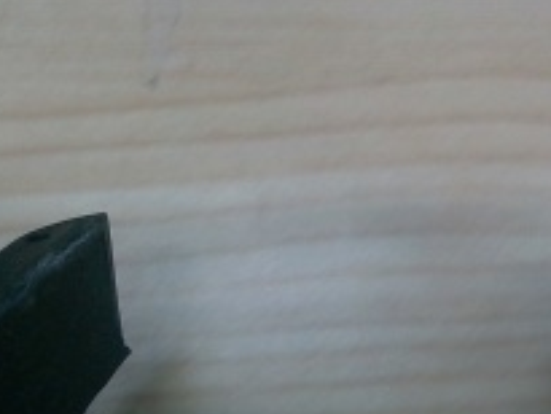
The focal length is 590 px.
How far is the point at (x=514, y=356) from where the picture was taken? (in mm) Around 102 mm.
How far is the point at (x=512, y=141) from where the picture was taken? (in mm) Around 126 mm.
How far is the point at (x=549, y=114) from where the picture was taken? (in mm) Around 129 mm.
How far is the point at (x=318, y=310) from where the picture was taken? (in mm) Around 110 mm.
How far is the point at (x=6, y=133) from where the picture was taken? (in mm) Around 141 mm.
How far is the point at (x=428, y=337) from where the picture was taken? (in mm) Around 105 mm.
